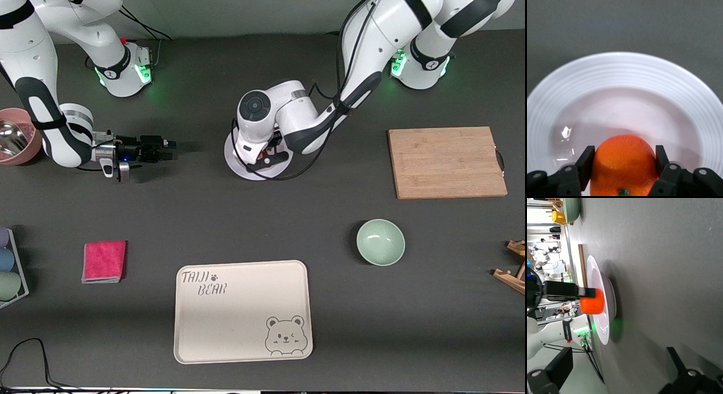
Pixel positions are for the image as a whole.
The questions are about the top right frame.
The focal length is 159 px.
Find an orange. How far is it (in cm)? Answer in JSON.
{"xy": [621, 163], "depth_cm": 12.7}
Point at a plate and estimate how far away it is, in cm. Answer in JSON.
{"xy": [626, 81], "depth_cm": 14.8}
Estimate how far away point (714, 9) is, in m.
0.145
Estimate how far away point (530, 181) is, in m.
0.098
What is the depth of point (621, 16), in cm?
15.0
